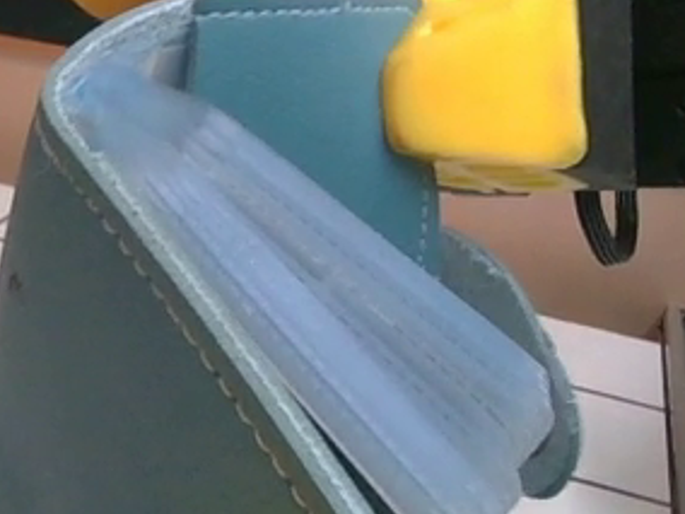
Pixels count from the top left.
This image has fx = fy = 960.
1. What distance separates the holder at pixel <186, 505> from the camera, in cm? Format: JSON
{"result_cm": 9}
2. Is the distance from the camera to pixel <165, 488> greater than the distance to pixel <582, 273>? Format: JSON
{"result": false}
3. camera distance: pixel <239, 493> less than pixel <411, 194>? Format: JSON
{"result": true}
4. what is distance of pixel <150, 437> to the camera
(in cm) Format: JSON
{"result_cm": 9}
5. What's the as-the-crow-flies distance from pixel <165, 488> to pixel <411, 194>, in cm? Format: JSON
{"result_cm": 9}
